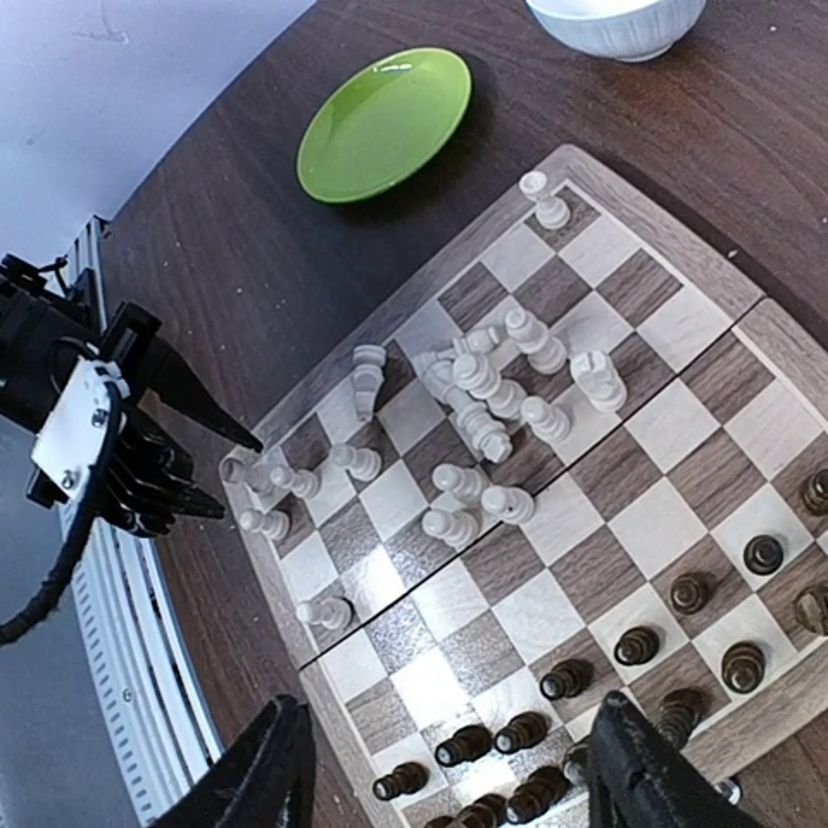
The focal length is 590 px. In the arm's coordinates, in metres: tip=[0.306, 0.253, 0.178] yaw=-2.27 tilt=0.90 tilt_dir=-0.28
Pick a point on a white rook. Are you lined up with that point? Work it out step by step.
White rook: at (545, 352)
Going straight down, the gripper lands at: (612, 667)
Offset right in the picture: about -0.014 m
Offset up in the picture: about 0.131 m
Picture right, in the arm's axes = (cos(yaw), sin(yaw)) = (cos(-2.27), sin(-2.27)) = (-0.644, -0.765)
Picture up, in the arm's axes = (-sin(yaw), cos(yaw)) = (0.765, -0.644)
Move = offset right * picture right + offset up * picture up = -0.014 * (-0.644, -0.765) + 0.131 * (0.765, -0.644) = (0.109, -0.074) m
Target = tip + move = (0.306, 0.253) + (0.109, -0.074) = (0.415, 0.179) m
Distance to move = sqrt(0.109^2 + (-0.074)^2) = 0.132 m
Lined up (within 0.02 m)? 0.132 >= 0.02, so no
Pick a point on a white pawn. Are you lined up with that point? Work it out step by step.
White pawn: at (363, 464)
Going straight down, the gripper lands at: (612, 667)
Offset right in the picture: about -0.114 m
Offset up in the picture: about 0.100 m
Picture right, in the arm's axes = (cos(yaw), sin(yaw)) = (cos(-2.27), sin(-2.27)) = (-0.644, -0.765)
Picture up, in the arm's axes = (-sin(yaw), cos(yaw)) = (0.765, -0.644)
Move = offset right * picture right + offset up * picture up = -0.114 * (-0.644, -0.765) + 0.100 * (0.765, -0.644) = (0.150, 0.023) m
Target = tip + move = (0.306, 0.253) + (0.150, 0.023) = (0.456, 0.276) m
Distance to move = sqrt(0.150^2 + 0.023^2) = 0.152 m
Lined up (within 0.02 m)? 0.152 >= 0.02, so no
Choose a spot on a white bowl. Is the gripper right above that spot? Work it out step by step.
White bowl: at (627, 30)
Going straight down, the gripper lands at: (612, 667)
Offset right in the picture: about 0.065 m
Offset up in the picture: about 0.310 m
Picture right, in the arm's axes = (cos(yaw), sin(yaw)) = (cos(-2.27), sin(-2.27)) = (-0.644, -0.765)
Picture up, in the arm's axes = (-sin(yaw), cos(yaw)) = (0.765, -0.644)
Move = offset right * picture right + offset up * picture up = 0.065 * (-0.644, -0.765) + 0.310 * (0.765, -0.644) = (0.195, -0.249) m
Target = tip + move = (0.306, 0.253) + (0.195, -0.249) = (0.501, 0.004) m
Distance to move = sqrt(0.195^2 + (-0.249)^2) = 0.316 m
Lined up (within 0.02 m)? 0.316 >= 0.02, so no
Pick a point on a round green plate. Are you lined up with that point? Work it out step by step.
Round green plate: at (401, 107)
Going straight down, the gripper lands at: (612, 667)
Offset right in the picture: about -0.107 m
Offset up in the picture: about 0.377 m
Picture right, in the arm's axes = (cos(yaw), sin(yaw)) = (cos(-2.27), sin(-2.27)) = (-0.644, -0.765)
Picture up, in the arm's axes = (-sin(yaw), cos(yaw)) = (0.765, -0.644)
Move = offset right * picture right + offset up * picture up = -0.107 * (-0.644, -0.765) + 0.377 * (0.765, -0.644) = (0.357, -0.161) m
Target = tip + move = (0.306, 0.253) + (0.357, -0.161) = (0.663, 0.092) m
Distance to move = sqrt(0.357^2 + (-0.161)^2) = 0.392 m
Lined up (within 0.02 m)? 0.392 >= 0.02, so no
